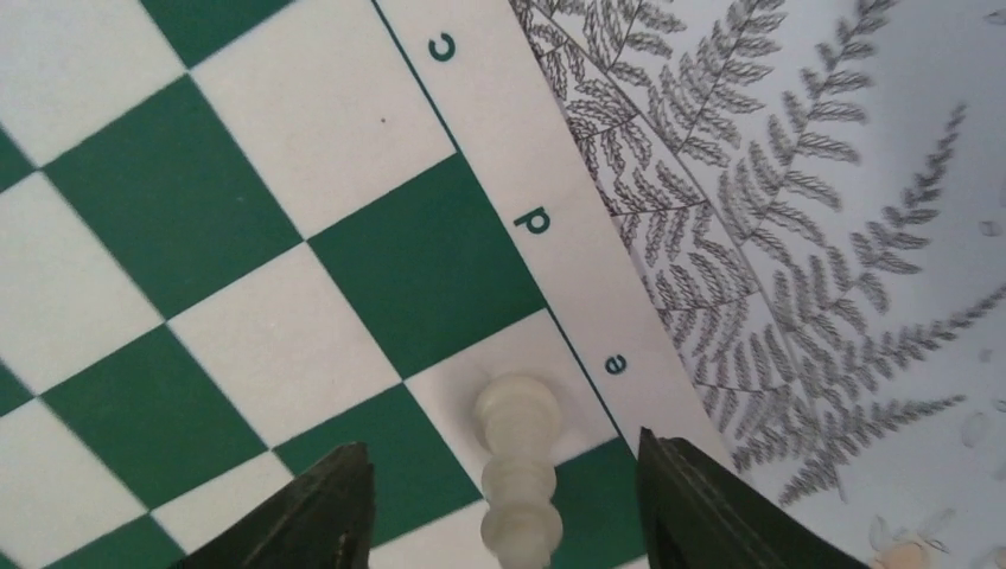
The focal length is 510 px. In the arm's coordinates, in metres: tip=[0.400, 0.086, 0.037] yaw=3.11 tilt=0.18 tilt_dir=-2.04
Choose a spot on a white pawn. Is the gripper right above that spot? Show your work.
White pawn: at (519, 415)
Spot straight below the gripper: (515, 470)
Error right in the picture ≈ 0.001 m
Error up in the picture ≈ 0.004 m
Picture right, in the arm's axes = (cos(yaw), sin(yaw)) = (cos(3.11), sin(3.11)) = (-1.000, 0.032)
Picture up, in the arm's axes = (-sin(yaw), cos(yaw)) = (-0.032, -1.000)
Move = error right × picture right + error up × picture up = 0.001 × (-1.000, 0.032) + 0.004 × (-0.032, -1.000) = (-0.001, -0.004) m
Goal = tip + move = (0.400, 0.086) + (-0.001, -0.004) = (0.399, 0.082) m
Length of the move = √((-0.001)² + (-0.004)²) = 0.004 m
Lined up (within 0.02 m)? 0.004 < 0.02, so yes
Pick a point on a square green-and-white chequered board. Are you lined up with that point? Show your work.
Square green-and-white chequered board: at (278, 289)
Spot straight below the gripper: (515, 470)
Error right in the picture ≈ -0.049 m
Error up in the picture ≈ 0.030 m
Picture right, in the arm's axes = (cos(yaw), sin(yaw)) = (cos(3.11), sin(3.11)) = (-1.000, 0.032)
Picture up, in the arm's axes = (-sin(yaw), cos(yaw)) = (-0.032, -1.000)
Move = error right × picture right + error up × picture up = -0.049 × (-1.000, 0.032) + 0.030 × (-0.032, -1.000) = (0.048, -0.032) m
Goal = tip + move = (0.400, 0.086) + (0.048, -0.032) = (0.448, 0.054) m
Length of the move = √(0.048² + (-0.032)²) = 0.058 m
Lined up (within 0.02 m)? 0.058 ≥ 0.02, so no
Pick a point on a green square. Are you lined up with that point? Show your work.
Green square: at (420, 257)
Spot straight below the gripper: (515, 470)
Error right in the picture ≈ -0.018 m
Error up in the picture ≈ 0.036 m
Picture right, in the arm's axes = (cos(yaw), sin(yaw)) = (cos(3.11), sin(3.11)) = (-1.000, 0.032)
Picture up, in the arm's axes = (-sin(yaw), cos(yaw)) = (-0.032, -1.000)
Move = error right × picture right + error up × picture up = -0.018 × (-1.000, 0.032) + 0.036 × (-0.032, -1.000) = (0.017, -0.037) m
Goal = tip + move = (0.400, 0.086) + (0.017, -0.037) = (0.417, 0.049) m
Length of the move = √(0.017² + (-0.037)²) = 0.041 m
Lined up (within 0.02 m)? 0.041 ≥ 0.02, so no
